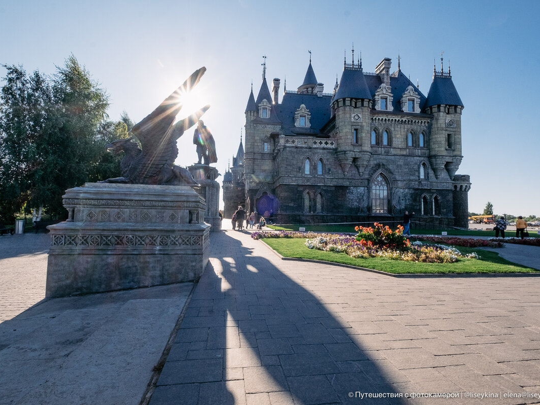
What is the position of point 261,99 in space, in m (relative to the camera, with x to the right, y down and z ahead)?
(-1.02, -12.71, 34.00)

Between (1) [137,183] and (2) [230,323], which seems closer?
(2) [230,323]

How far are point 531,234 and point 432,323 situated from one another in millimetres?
27390

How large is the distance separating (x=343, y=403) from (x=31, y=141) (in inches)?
1089

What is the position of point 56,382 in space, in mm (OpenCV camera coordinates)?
(-1728, 1455, 2204)

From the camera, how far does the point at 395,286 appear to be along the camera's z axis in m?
5.71

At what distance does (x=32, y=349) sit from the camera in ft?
9.46

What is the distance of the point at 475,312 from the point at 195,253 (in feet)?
16.5

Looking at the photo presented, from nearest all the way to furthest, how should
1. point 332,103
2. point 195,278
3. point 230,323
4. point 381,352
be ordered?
point 381,352 → point 230,323 → point 195,278 → point 332,103

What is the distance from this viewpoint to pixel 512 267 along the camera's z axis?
760cm

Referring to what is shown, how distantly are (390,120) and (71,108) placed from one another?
31.4 metres

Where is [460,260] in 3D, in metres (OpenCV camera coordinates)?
(6.17, 1.89, 8.92)

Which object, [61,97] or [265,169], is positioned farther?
[265,169]

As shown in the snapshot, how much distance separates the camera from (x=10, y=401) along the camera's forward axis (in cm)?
198

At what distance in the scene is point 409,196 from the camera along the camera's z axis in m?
30.5

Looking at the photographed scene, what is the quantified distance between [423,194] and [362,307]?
101 ft

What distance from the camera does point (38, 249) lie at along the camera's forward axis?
11758 mm

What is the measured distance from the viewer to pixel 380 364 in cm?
266

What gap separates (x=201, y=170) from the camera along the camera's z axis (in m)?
19.4

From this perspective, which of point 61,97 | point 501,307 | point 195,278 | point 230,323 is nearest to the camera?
point 230,323

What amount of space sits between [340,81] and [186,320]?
31436 millimetres

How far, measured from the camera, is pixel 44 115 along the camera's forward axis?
70.4 feet

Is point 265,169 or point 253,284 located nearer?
point 253,284
